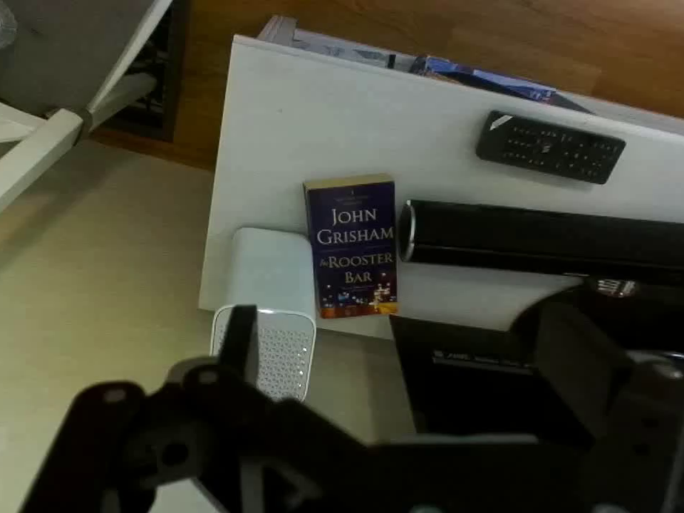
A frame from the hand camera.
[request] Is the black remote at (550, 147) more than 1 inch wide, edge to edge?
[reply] yes
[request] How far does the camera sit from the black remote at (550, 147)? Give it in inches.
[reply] approximately 23.6 inches
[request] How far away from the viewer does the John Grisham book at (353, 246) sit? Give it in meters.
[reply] approximately 0.669 meters
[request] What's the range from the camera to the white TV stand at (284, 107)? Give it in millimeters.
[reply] approximately 600 millimeters
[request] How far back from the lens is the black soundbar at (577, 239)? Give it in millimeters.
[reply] approximately 618 millimeters
